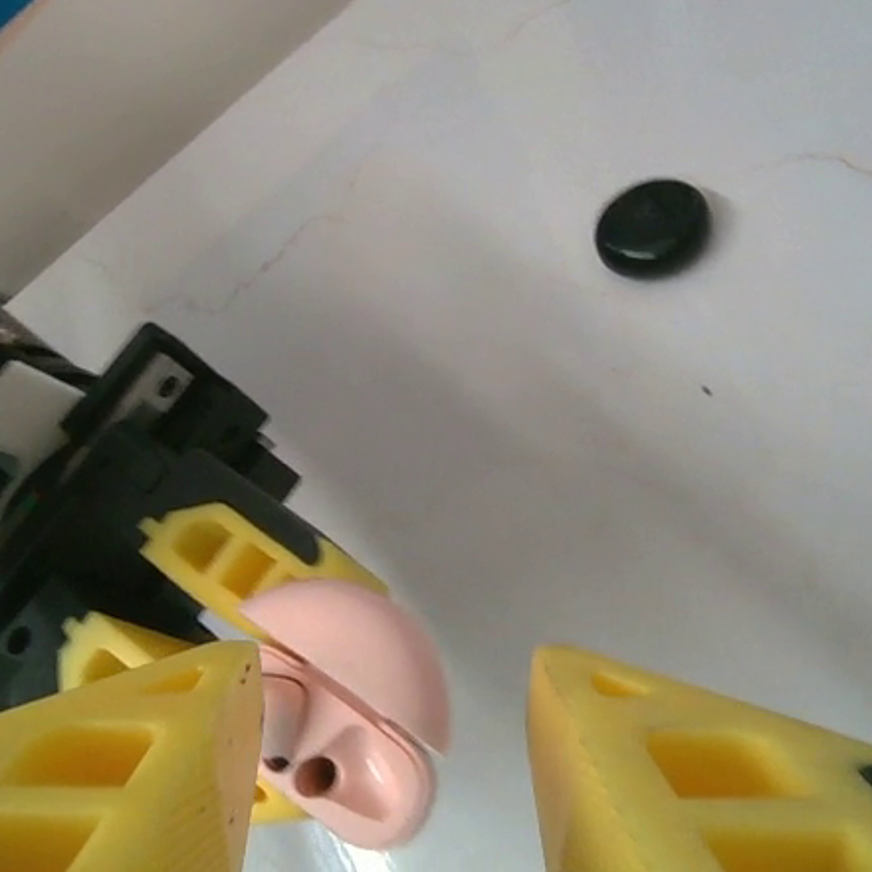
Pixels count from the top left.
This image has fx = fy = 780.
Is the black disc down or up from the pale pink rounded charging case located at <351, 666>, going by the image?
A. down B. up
B
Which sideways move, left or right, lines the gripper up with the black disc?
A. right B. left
A
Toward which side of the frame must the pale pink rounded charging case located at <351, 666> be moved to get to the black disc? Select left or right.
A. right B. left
A
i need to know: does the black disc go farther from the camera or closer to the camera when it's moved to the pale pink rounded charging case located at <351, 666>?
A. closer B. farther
A
